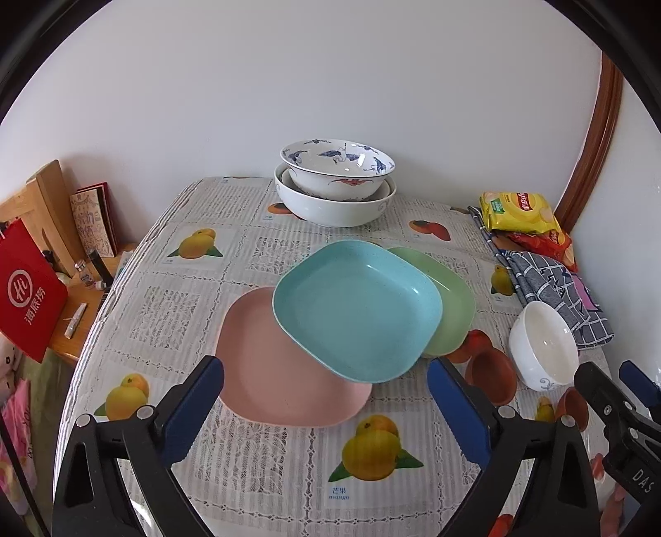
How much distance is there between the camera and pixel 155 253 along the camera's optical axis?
31.8cm

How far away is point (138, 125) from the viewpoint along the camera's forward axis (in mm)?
366

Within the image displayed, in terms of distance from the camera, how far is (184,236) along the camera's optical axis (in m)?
0.346

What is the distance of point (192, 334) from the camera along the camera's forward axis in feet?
0.810

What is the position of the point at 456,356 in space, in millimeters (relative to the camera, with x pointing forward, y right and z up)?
(265, 153, -81)

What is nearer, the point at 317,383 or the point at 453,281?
the point at 317,383

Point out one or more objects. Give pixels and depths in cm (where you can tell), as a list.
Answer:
- blue plate (357, 308): 25.8 cm
- green plate (448, 300)
- white bowl (334, 205): 32.0 cm
- red bag (26, 289)
- pink plate (285, 375): 22.9 cm
- blue-patterned bowl (336, 169)

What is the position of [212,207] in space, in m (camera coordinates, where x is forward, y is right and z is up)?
(0.406, -0.202, 0.143)

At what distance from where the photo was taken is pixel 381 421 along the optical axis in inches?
8.36

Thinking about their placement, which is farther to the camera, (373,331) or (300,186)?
(300,186)

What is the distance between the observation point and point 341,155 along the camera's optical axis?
432 mm

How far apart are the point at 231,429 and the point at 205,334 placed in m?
0.106

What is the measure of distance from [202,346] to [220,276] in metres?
0.100

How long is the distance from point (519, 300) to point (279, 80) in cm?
57.9

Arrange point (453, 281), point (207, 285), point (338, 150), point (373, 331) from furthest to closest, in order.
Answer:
point (338, 150) > point (453, 281) > point (207, 285) > point (373, 331)

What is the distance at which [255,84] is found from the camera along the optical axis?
0.353 metres

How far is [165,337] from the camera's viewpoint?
23.8 centimetres

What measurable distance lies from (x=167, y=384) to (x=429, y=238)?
434 mm
